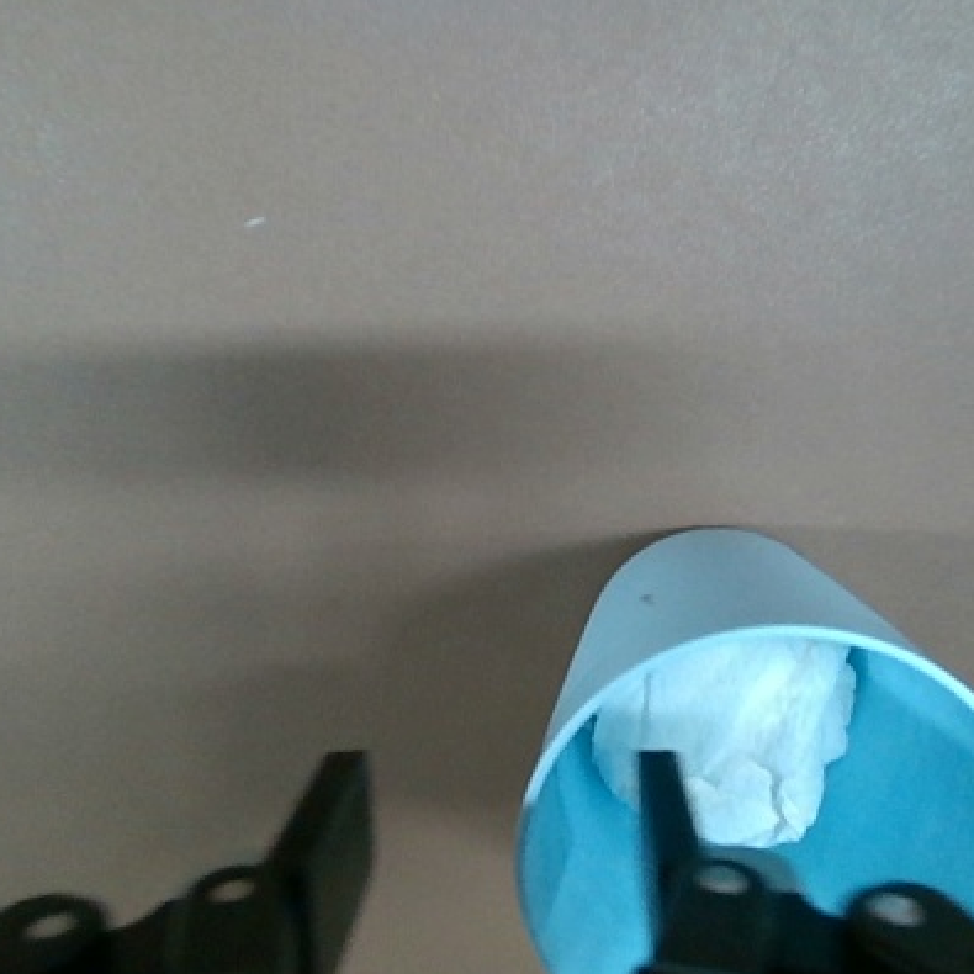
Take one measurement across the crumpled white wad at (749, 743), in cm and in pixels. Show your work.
Actual span ≈ 5.0 cm
Edges: (593, 743), (847, 743)
Span in pixels = 847 − 593 = 254 px
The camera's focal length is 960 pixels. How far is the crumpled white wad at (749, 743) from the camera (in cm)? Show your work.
Depth = focal length × actual span ÷ span in pixels = 960 × 5.0 ÷ 254 = 18.9 cm
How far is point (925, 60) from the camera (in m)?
0.186
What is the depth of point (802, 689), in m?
0.183
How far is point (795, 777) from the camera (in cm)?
18.3
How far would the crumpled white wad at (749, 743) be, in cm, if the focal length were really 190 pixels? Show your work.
Depth = focal length × actual span ÷ span in pixels = 190 × 5.0 ÷ 254 = 3.7 cm
